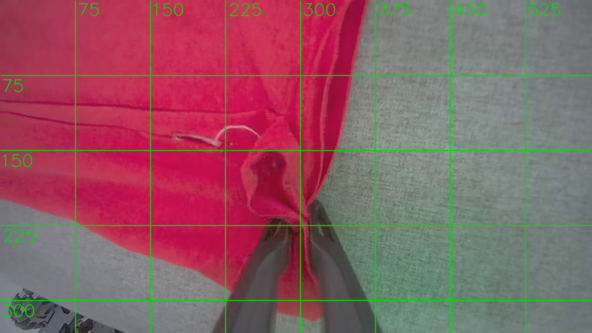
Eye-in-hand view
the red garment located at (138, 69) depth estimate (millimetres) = 96
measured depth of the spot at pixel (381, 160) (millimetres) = 86
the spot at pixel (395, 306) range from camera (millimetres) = 89
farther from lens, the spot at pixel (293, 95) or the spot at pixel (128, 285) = spot at pixel (128, 285)
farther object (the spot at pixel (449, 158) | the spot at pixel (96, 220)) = spot at pixel (96, 220)
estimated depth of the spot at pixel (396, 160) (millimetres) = 85
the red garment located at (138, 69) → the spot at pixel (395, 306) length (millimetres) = 144
